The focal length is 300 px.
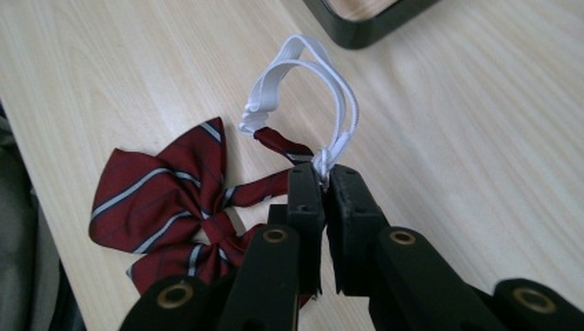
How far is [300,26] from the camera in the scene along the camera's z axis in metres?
0.199

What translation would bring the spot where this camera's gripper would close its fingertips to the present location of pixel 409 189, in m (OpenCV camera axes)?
(0.060, 0.008, 0.063)

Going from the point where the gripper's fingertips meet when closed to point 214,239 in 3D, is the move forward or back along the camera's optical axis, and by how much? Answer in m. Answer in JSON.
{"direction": "forward", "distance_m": 0.060}

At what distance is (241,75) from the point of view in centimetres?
20.0

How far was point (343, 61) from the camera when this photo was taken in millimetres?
193

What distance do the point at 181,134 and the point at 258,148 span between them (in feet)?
0.178

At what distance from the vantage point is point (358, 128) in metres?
0.184

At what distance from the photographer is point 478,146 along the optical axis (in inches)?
6.82

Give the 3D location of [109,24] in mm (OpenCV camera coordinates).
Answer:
(-137, -106, 223)

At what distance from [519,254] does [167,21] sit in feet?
0.882

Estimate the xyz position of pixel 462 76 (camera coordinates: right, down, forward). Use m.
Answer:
(0.104, -0.054, 0.181)

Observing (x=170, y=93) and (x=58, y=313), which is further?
(x=58, y=313)

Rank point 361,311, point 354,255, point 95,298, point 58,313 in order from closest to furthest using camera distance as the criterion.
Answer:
point 354,255
point 361,311
point 95,298
point 58,313

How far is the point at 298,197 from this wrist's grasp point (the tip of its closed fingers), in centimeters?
3.1

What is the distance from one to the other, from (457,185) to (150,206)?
181 millimetres

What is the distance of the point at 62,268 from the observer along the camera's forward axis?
0.278 m

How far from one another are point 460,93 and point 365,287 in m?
0.152

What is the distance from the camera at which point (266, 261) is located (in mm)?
62

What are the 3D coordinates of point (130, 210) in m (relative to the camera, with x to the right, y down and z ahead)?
(-0.099, 0.028, 0.183)

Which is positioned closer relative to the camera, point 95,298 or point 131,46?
point 95,298

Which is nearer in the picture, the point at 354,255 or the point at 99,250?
the point at 354,255

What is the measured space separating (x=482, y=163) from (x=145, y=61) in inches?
9.09

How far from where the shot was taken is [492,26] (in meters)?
0.183

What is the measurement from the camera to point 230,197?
0.181m

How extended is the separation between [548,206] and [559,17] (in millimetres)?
113

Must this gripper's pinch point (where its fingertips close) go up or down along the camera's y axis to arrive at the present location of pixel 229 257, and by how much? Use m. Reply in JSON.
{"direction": "down", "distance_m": 0.046}

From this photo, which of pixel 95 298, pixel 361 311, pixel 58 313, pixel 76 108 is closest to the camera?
pixel 361 311
